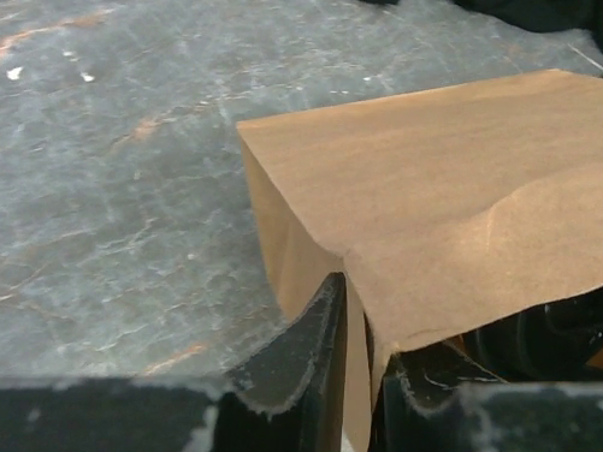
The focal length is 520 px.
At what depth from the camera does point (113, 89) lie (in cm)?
41.3

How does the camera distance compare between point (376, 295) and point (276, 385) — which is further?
point (376, 295)

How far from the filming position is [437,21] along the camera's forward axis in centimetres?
49.6

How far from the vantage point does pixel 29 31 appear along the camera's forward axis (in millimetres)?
411

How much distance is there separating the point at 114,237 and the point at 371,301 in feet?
0.997

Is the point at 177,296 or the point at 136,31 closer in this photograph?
the point at 177,296

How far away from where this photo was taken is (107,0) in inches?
16.98

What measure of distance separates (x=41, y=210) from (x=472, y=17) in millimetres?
424

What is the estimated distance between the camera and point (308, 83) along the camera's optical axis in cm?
44.8

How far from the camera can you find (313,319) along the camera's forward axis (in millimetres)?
108

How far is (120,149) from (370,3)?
0.260 m

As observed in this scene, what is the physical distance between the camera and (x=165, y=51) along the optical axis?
42.9cm

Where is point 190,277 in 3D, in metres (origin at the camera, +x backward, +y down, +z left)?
(-0.387, 0.037, 0.078)

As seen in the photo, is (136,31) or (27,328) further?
(136,31)

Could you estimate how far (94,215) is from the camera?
38.5 cm

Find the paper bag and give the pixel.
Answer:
(569, 194)

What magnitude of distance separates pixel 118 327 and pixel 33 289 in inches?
2.35

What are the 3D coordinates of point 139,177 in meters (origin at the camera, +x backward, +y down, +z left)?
(-0.399, -0.036, 0.118)
